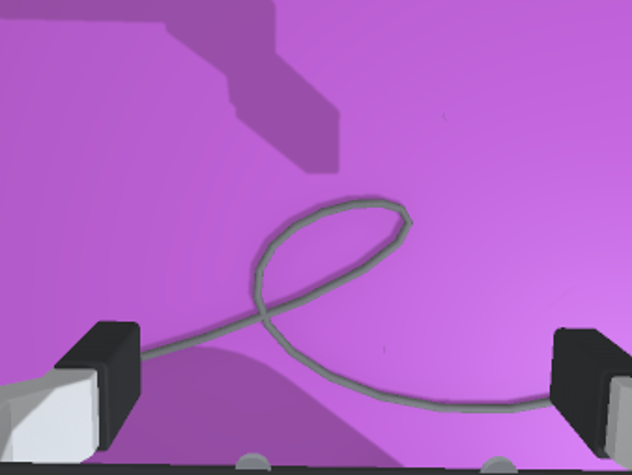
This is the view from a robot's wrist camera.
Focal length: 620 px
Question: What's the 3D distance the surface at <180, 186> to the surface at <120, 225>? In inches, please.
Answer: 1.0 in.

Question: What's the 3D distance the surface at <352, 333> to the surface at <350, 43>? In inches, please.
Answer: 4.2 in.

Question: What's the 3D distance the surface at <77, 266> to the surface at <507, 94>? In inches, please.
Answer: 6.6 in.

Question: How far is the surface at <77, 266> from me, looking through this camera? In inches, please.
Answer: 9.1 in.

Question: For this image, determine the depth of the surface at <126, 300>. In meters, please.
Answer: 0.234 m.

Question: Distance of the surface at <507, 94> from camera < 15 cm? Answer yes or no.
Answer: No.

